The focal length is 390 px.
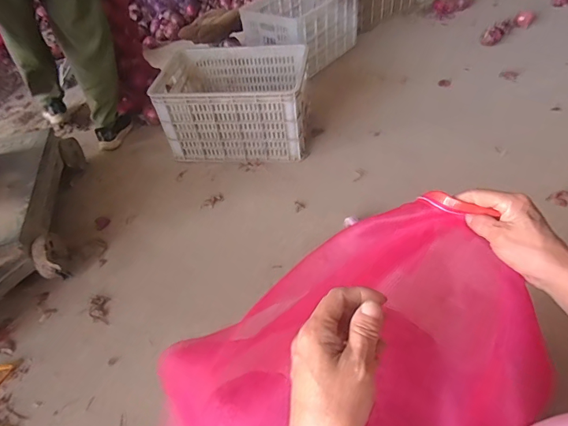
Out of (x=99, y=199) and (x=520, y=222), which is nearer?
(x=520, y=222)

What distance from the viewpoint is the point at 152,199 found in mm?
1379

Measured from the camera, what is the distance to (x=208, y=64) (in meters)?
1.545

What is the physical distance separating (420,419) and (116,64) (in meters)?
1.596

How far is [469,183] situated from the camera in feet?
4.121

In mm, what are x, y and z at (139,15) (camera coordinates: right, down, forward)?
(-877, -1199, 2376)

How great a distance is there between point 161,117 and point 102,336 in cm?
75.5

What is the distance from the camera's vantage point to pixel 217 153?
4.767ft

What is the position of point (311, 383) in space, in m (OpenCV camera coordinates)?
(0.019, 0.121, 0.277)

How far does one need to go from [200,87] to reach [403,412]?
1.453 m

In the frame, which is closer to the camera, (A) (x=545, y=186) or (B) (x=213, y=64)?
(A) (x=545, y=186)

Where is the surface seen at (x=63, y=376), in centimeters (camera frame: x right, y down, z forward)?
(-53.2, 39.4, 94.4)

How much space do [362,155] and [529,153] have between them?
533mm

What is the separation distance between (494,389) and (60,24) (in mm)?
1565

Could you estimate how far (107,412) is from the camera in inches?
34.42

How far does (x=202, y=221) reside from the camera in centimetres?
126.9

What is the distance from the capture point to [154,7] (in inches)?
93.98

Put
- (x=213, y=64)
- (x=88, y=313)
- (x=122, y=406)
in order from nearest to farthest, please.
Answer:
1. (x=122, y=406)
2. (x=88, y=313)
3. (x=213, y=64)

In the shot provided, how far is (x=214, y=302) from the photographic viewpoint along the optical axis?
1051 millimetres

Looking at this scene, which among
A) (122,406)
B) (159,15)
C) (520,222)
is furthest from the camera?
(159,15)

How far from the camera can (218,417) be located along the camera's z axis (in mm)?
417

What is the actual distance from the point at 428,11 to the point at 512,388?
2.294 m

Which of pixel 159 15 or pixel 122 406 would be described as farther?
pixel 159 15
